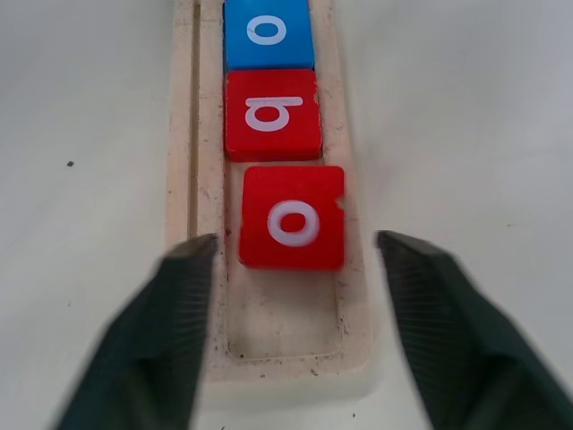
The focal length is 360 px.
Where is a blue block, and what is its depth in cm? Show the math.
Position in the image: (267, 31)
Endpoints: (225, 35), (311, 33)
Span in the image = √((311 - 225)² + (35 - 33)²) = 86 px
Physical span ≈ 3.2 cm
Distance from the camera = focal length · physical span / span in the image = 360 · 3.2 / 86 = 13.4 cm
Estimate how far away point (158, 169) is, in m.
0.13
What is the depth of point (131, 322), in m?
0.07
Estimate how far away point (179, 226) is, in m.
0.12
